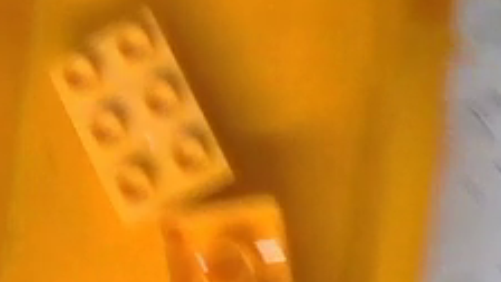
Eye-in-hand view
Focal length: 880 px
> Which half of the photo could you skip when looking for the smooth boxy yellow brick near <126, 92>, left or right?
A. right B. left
A
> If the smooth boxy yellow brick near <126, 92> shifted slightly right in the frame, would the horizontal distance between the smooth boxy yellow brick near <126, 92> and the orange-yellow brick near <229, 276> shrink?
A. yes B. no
A
